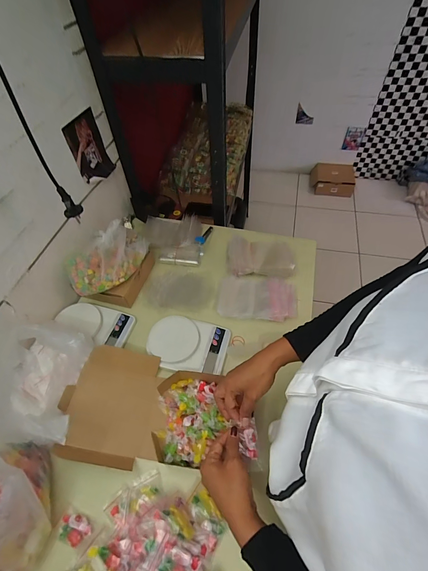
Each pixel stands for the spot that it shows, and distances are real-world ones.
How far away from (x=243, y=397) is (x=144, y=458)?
0.821ft

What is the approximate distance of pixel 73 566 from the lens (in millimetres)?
464

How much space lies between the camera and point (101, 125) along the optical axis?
2.436 ft

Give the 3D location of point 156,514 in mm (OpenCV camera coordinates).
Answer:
(-95, 378, 482)

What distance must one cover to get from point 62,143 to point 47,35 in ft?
0.59

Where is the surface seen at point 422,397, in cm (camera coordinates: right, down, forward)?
(14.0, 7.5, 19.6)

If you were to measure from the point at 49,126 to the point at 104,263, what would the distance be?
297mm

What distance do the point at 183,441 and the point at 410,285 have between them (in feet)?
1.59

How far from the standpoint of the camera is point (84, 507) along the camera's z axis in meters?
0.52

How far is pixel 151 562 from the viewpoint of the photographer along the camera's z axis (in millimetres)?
446

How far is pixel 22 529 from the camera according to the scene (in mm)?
454

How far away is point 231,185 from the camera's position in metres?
1.15

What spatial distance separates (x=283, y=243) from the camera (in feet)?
2.67

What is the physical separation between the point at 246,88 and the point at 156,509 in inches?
67.42

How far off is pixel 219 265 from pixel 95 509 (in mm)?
583

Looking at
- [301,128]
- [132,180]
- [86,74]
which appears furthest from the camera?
[301,128]

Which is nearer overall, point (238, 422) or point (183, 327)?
point (238, 422)

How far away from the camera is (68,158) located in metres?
0.66

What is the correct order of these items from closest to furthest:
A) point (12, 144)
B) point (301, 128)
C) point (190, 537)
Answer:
point (190, 537)
point (12, 144)
point (301, 128)

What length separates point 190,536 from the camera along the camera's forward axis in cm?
47.0

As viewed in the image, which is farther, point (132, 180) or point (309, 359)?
point (132, 180)

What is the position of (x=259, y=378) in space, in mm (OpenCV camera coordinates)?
(72, 146, 460)

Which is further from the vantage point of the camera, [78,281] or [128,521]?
[78,281]
